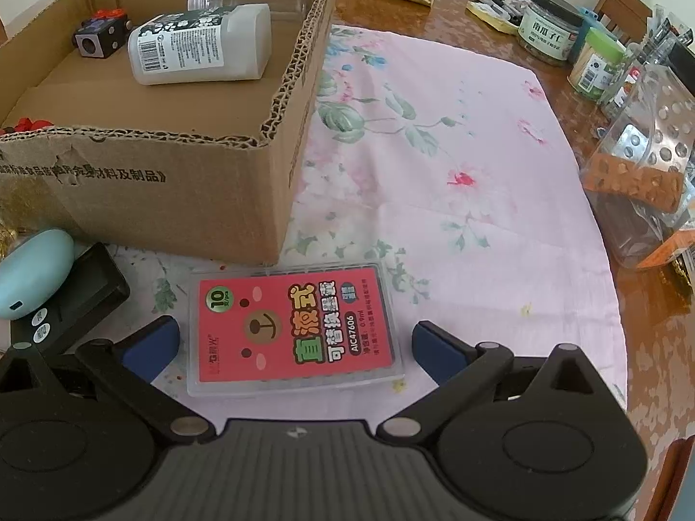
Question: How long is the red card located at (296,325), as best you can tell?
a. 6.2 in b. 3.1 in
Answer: b. 3.1 in

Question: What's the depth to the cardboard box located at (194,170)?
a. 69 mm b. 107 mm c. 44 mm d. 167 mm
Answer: b. 107 mm

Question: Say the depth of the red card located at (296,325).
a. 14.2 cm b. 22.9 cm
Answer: a. 14.2 cm

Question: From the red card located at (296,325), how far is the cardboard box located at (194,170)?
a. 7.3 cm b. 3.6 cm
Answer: a. 7.3 cm

